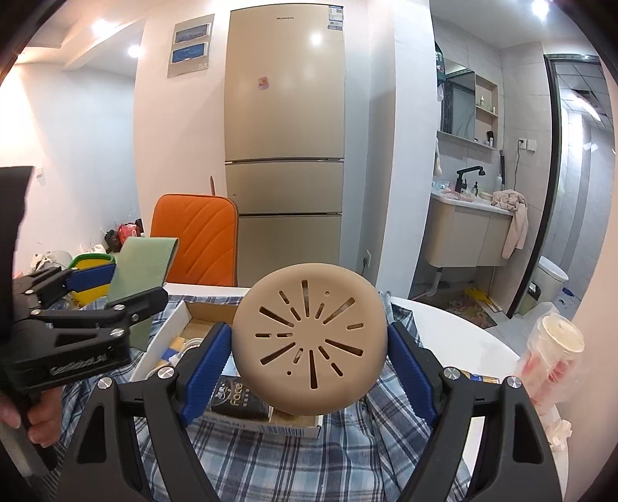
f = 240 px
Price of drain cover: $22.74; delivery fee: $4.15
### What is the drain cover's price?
The drain cover's price is $22.74.

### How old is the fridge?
The photo can't show how old the fridge is.

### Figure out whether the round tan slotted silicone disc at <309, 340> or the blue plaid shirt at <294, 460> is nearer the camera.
Looks like the round tan slotted silicone disc.

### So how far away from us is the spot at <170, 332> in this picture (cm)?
Somewhere near 31.6 cm.

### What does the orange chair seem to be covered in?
Leather or faux leather

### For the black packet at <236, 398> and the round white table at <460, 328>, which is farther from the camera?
The round white table is more distant.

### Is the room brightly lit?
Yes, the room is bright, with ceiling lights on.

